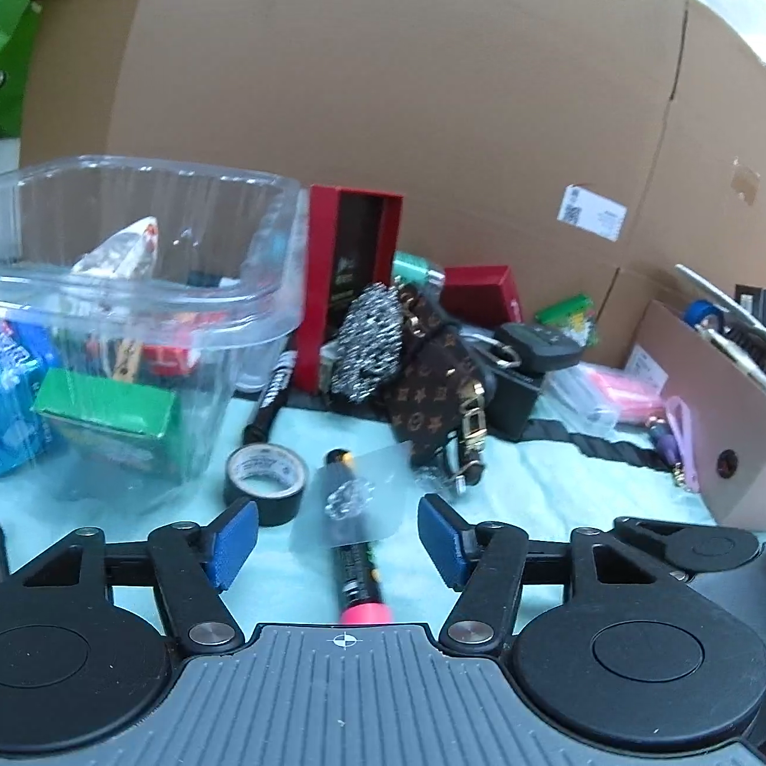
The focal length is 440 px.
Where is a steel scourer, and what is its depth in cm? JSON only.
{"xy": [371, 348], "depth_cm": 27.6}
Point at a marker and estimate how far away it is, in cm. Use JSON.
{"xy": [357, 581], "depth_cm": 16.7}
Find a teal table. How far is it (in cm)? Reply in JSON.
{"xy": [548, 489], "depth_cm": 26.7}
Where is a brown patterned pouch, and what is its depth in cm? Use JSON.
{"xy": [436, 377], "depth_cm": 26.1}
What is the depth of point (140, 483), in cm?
19.6
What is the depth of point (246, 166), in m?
0.35
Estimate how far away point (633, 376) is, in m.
0.43
